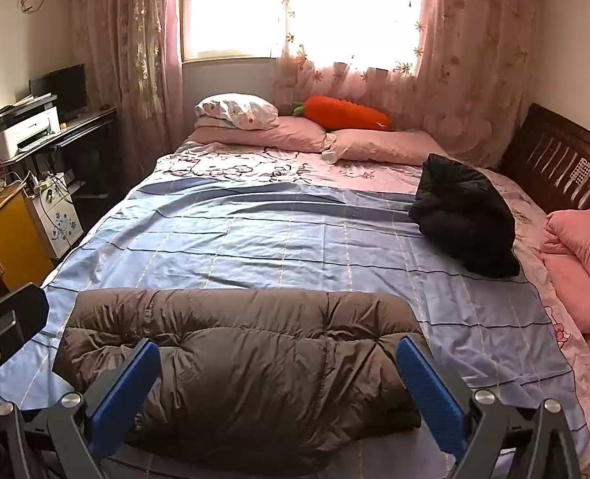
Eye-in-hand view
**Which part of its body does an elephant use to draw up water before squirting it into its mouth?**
An elephant uses its trunk to draw up water.

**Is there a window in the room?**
Yes, there is a window in the room.

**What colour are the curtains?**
The curtains are pink.

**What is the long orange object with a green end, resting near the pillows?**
A carrot-shaped plush cushion.

**The black jacket at (463, 217) or the point at (213, 134), which one's closer?**
the black jacket at (463, 217)

